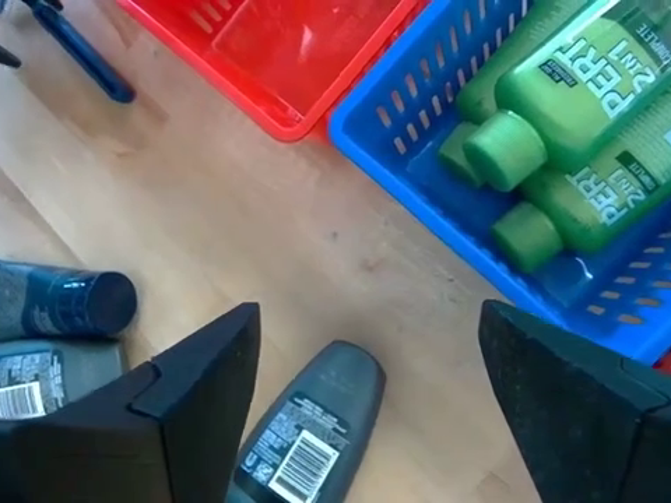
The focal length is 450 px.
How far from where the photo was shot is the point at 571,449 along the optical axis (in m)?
0.074

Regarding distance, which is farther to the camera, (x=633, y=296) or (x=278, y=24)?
(x=278, y=24)

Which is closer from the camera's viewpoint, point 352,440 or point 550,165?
point 550,165

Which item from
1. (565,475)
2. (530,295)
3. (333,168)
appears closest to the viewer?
(565,475)

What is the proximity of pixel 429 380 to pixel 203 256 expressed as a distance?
0.386ft

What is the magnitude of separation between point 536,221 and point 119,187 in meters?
0.198

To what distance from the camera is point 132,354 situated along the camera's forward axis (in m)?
0.221

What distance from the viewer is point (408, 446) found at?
7.21 inches

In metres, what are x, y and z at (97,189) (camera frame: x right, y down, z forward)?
(-0.125, -0.033, 0.238)

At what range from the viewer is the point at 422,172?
0.627ft

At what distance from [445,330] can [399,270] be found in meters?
0.031

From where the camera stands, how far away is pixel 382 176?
13.9 centimetres

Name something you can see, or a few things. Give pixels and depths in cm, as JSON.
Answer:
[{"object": "blue basket", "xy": [452, 182], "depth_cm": 18.5}, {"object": "dark grey tube", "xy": [49, 302], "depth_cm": 20.7}]

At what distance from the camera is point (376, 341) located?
7.54 inches

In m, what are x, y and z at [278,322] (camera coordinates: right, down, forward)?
(-0.025, 0.031, 0.204)

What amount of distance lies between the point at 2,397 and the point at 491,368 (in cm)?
20.6

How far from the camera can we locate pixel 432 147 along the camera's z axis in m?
0.192

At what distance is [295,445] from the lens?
0.164m
